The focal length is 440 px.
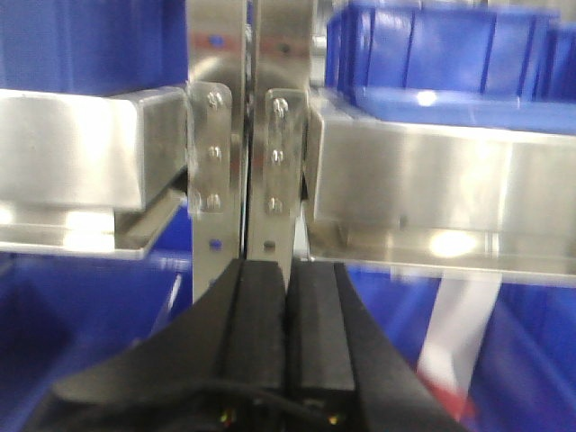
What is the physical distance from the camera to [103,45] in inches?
19.31

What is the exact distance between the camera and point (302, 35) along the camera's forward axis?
38.2 centimetres

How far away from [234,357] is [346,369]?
1.9 cm

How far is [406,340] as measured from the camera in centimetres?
93.5

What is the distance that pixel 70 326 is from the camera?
3.103 feet

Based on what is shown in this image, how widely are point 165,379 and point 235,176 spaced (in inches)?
13.59

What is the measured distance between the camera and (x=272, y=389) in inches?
2.76

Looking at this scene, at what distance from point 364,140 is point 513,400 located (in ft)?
2.470

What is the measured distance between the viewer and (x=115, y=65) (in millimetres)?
528

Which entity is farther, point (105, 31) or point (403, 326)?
point (403, 326)

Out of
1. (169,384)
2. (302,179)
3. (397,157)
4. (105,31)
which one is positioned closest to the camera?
(169,384)

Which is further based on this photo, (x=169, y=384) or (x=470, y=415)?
(x=470, y=415)

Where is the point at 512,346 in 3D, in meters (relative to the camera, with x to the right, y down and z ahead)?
(0.434, 0.278, 0.826)

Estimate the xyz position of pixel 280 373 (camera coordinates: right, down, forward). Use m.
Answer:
(0.000, 0.029, 0.074)

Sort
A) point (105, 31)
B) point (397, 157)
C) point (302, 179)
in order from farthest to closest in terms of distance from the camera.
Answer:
point (105, 31)
point (302, 179)
point (397, 157)

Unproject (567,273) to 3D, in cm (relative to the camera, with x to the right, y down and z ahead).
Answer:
(19.7, 5.3, 30.4)

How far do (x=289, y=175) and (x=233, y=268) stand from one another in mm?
298

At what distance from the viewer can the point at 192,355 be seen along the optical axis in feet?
0.241

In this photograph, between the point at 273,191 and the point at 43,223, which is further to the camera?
the point at 273,191

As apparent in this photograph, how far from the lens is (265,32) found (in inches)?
14.71

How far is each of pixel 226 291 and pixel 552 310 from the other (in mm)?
860

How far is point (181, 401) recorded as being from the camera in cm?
6.2

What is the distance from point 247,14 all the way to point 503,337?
776 millimetres
